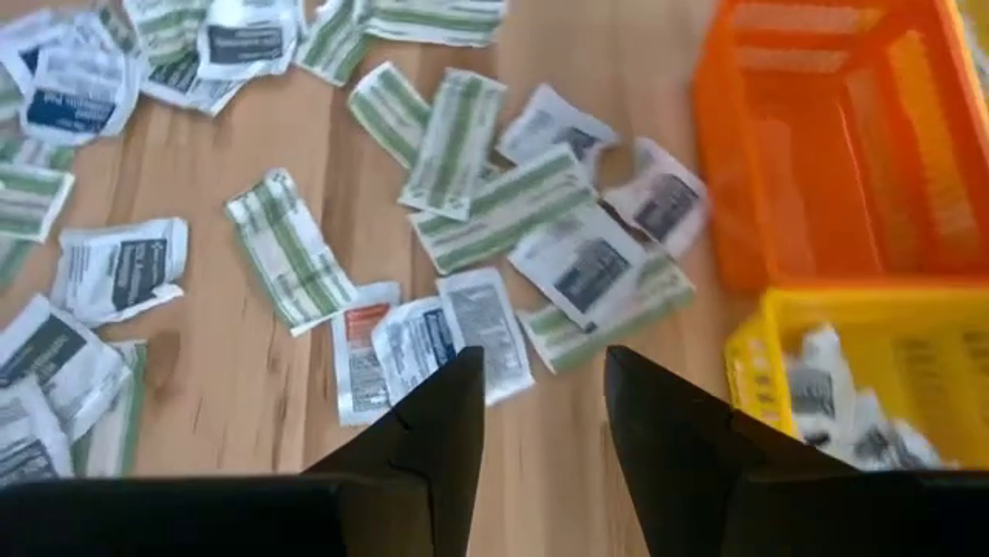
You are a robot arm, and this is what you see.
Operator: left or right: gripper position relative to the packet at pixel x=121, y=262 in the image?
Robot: Right
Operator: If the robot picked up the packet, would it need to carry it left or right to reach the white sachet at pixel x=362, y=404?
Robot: Right
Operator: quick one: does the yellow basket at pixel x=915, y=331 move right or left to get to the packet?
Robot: Left
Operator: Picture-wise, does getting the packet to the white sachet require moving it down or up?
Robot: Down
